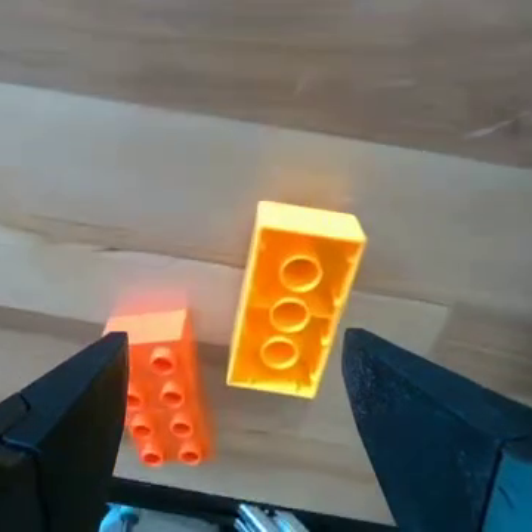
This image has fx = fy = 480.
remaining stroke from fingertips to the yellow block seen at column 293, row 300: 4cm
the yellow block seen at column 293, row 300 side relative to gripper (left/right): Right
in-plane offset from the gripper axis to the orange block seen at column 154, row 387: 3cm left, 5cm down
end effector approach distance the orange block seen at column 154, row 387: 6cm
